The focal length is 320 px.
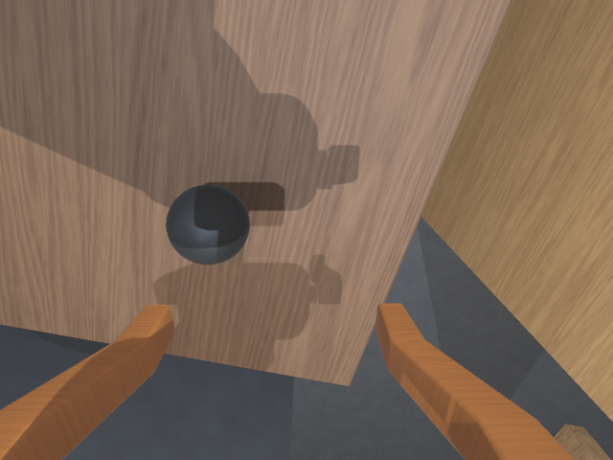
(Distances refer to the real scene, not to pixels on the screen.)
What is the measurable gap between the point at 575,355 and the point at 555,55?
56.3 cm

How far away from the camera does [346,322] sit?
29.6 centimetres

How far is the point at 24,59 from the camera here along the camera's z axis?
208mm

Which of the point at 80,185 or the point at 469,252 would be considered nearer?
the point at 80,185

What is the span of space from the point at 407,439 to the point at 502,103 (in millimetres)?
1631

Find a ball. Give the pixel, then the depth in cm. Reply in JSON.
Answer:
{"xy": [208, 224], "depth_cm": 19.7}

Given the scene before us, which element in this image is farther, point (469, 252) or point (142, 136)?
point (469, 252)

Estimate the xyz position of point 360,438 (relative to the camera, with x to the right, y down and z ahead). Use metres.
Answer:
(0.278, 1.070, 1.618)

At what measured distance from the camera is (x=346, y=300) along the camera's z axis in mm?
286

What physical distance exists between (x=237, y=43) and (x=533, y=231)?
0.610 metres

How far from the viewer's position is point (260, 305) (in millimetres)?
287

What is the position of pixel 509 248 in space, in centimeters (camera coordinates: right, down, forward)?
(40.5, 3.7, 63.0)

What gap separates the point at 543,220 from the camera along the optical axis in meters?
0.564

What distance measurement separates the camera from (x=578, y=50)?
1.878 feet

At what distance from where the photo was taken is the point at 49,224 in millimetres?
255

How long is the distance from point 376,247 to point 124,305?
0.760 feet

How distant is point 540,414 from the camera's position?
155.1 centimetres

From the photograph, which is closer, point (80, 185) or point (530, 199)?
point (80, 185)
